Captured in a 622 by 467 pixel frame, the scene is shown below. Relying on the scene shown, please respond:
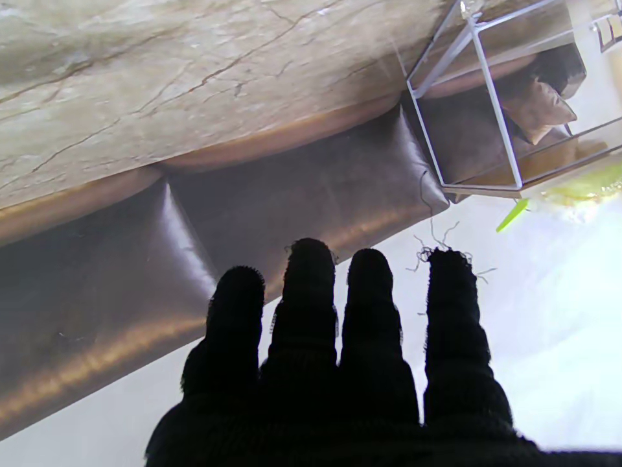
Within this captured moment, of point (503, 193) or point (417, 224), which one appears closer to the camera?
point (503, 193)

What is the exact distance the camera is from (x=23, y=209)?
449mm

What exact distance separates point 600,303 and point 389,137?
0.617 meters

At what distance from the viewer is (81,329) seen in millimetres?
441

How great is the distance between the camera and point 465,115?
66.3 centimetres

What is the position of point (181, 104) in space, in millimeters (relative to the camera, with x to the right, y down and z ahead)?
(-110, -111, 318)

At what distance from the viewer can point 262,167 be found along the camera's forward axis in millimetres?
521

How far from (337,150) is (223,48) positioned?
13.12 inches

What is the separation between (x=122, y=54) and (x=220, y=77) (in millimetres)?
89

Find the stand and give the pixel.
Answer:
[487,96]

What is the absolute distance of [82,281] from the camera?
0.450 metres

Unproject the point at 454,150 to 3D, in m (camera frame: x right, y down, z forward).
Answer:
(0.273, -0.157, 0.644)

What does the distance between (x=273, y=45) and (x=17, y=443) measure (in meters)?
0.486

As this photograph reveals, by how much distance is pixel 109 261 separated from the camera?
1.500 ft

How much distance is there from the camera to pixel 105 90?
24.5 centimetres

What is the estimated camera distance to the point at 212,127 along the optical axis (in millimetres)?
424

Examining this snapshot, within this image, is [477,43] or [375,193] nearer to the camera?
[477,43]

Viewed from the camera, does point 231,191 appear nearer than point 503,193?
No
